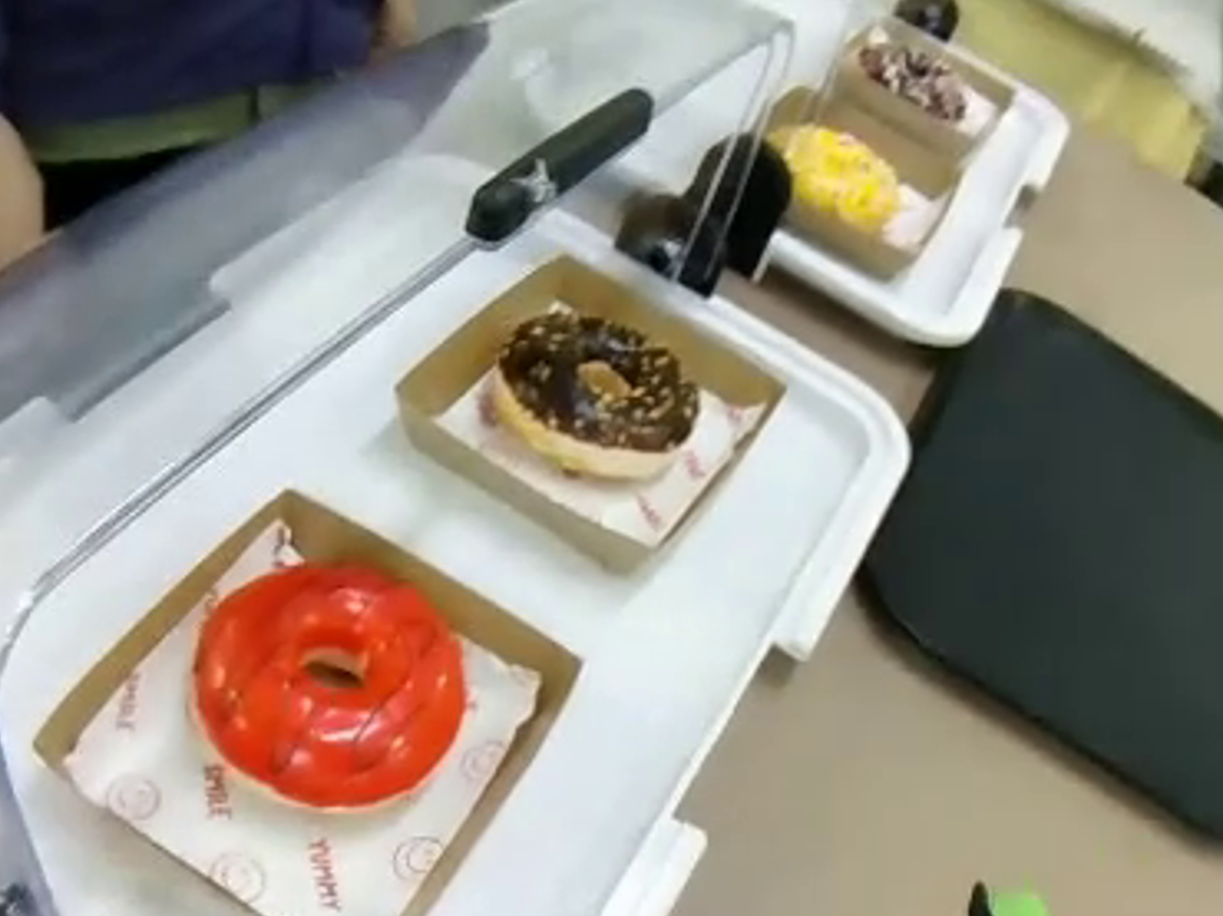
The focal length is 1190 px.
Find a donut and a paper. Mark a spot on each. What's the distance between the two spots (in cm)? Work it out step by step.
Donut: pixel (332, 696), depth ~ 38.2 cm
Paper: pixel (338, 877), depth ~ 37.9 cm
Gap across the image ~ 6.0 cm
Depth gap = 38.2 - 37.9 = 0.3 cm
Total distance = sqrt(gap across the image**2 + depth gap**2) = sqrt(6.0**2 + 0.3**2) = 6.0 cm
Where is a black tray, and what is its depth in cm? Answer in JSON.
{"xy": [1089, 547], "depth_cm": 59.7}
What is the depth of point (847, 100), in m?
0.804
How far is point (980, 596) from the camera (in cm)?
54.9
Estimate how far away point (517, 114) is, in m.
0.351
